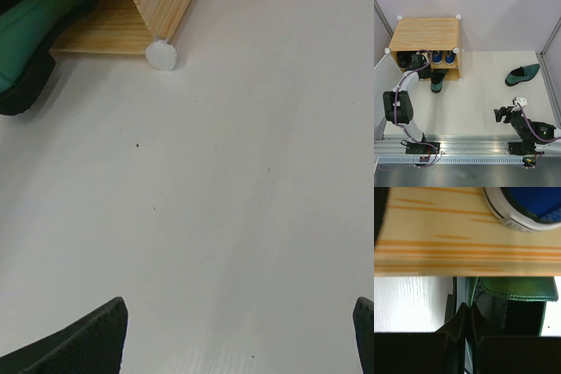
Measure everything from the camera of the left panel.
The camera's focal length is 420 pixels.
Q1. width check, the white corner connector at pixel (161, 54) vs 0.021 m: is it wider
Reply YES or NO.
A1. YES

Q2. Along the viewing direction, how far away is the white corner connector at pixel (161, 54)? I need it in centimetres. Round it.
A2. About 48 cm

